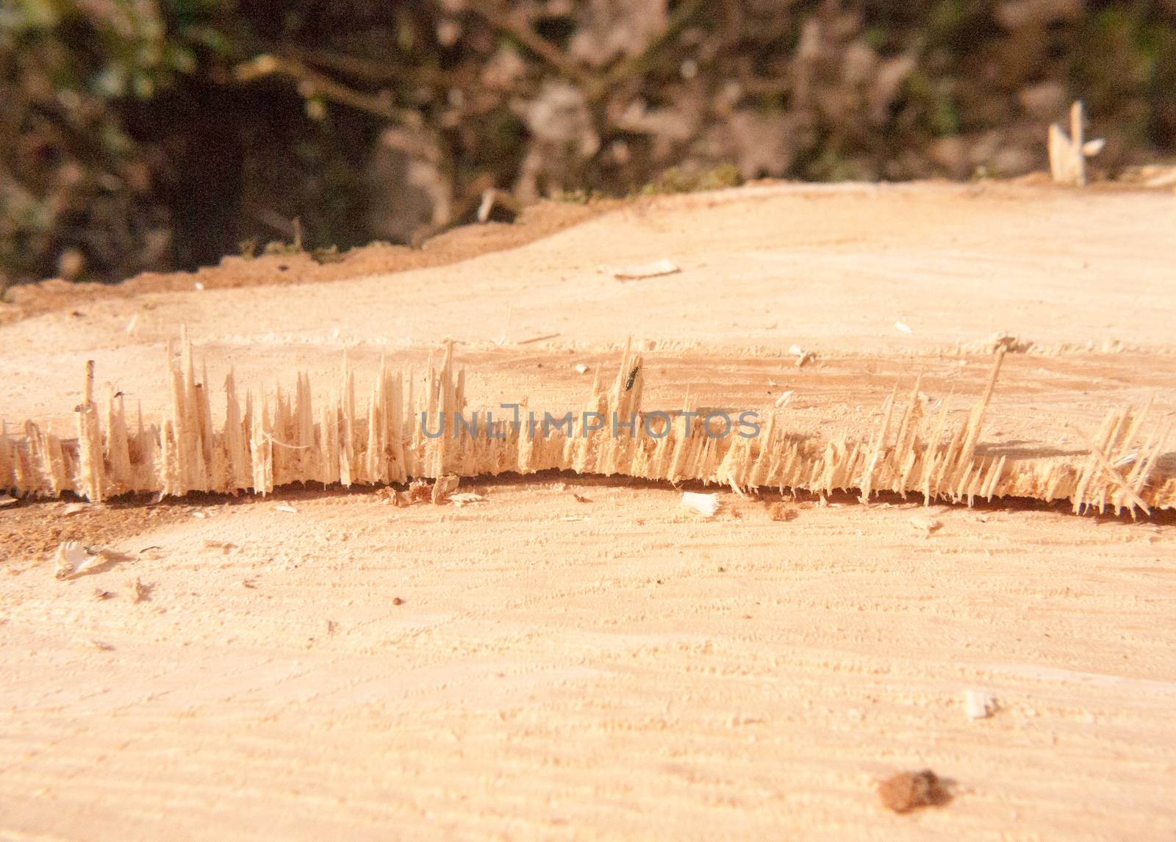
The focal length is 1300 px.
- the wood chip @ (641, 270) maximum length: 24 mm
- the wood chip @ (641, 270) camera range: 408 mm
